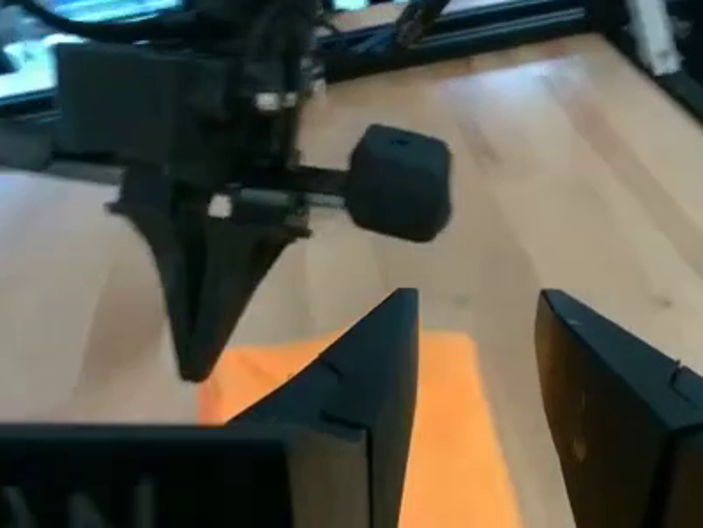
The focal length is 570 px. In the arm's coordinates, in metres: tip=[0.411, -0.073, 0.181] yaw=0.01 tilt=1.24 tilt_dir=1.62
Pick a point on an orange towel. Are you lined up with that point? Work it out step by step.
Orange towel: pixel (460, 493)
Going straight down, the gripper lands: below the picture
Offset right in the picture ≈ -0.013 m
Offset up in the picture ≈ 0.051 m
Picture right, in the arm's axes = (cos(yaw), sin(yaw)) = (cos(0.01), sin(0.01)) = (1.000, 0.010)
Picture up, in the arm's axes = (-sin(yaw), cos(yaw)) = (-0.010, 1.000)
Move = offset right × picture right + offset up × picture up = -0.013 × (1.000, 0.010) + 0.051 × (-0.010, 1.000) = (-0.014, 0.051) m
New position = tip + move = (0.411, -0.073) + (-0.014, 0.051) = (0.397, -0.022) m
Distance to move = √((-0.014)² + 0.051²) = 0.053 m
Lined up (within 0.02 m)? 0.053 ≥ 0.02, so no
